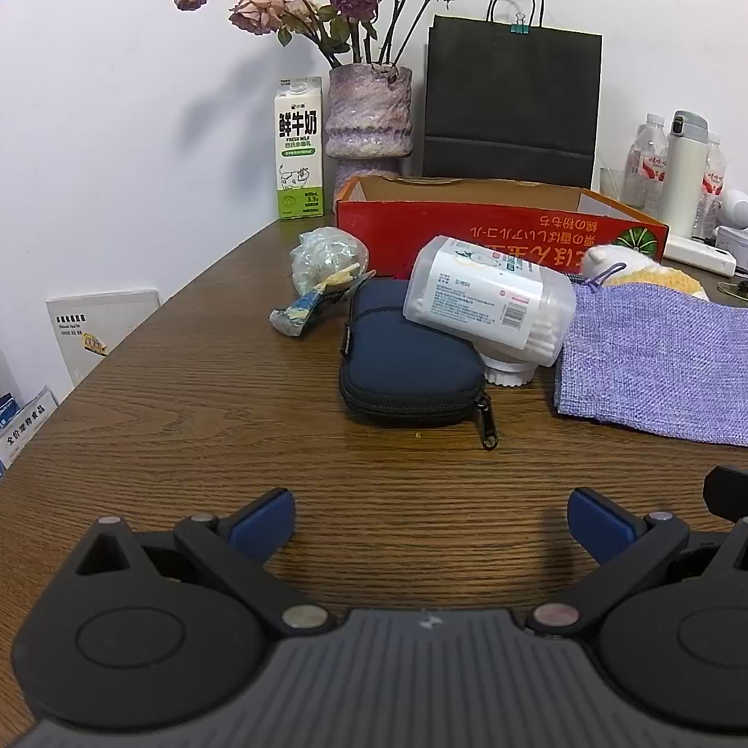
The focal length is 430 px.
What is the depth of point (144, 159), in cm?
63.3
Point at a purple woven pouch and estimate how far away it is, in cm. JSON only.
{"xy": [664, 360], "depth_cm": 22.6}
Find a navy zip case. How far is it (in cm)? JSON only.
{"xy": [405, 357], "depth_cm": 21.1}
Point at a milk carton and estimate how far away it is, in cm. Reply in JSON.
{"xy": [300, 150], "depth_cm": 56.4}
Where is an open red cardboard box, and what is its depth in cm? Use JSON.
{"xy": [494, 225], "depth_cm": 36.1}
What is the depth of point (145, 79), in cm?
53.9
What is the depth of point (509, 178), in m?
0.57
